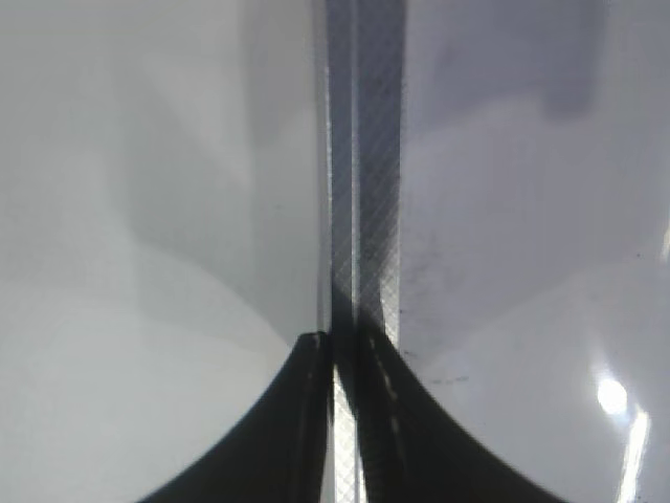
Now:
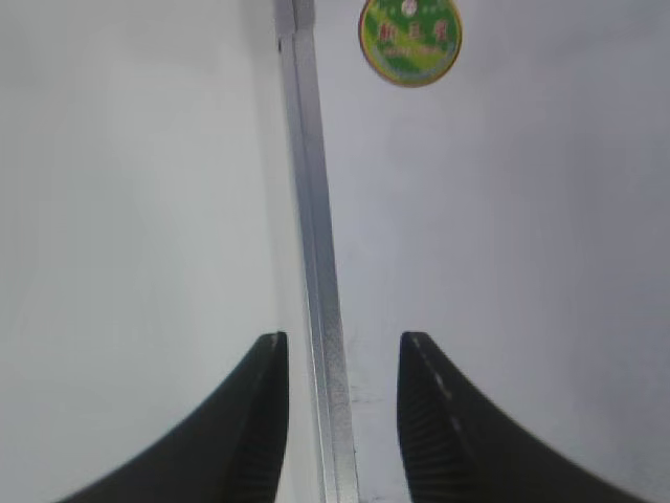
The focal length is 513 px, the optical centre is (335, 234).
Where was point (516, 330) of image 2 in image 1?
out of view
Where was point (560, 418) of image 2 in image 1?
out of view
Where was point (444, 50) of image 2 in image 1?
out of view
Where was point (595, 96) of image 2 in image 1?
out of view
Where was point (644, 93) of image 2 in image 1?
out of view
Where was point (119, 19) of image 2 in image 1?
out of view
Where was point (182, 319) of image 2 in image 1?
[43, 180]
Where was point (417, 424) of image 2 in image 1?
on the gripper
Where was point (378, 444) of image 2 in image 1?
hidden
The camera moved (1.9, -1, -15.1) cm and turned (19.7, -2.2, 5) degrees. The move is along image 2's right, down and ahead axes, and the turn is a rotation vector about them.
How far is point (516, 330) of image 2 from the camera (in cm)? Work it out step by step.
In image 1: out of view, so can't triangulate
Depth by eye ~ 27.6 cm
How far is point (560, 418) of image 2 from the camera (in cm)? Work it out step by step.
In image 1: out of view, so can't triangulate
Depth by eye ~ 27.8 cm
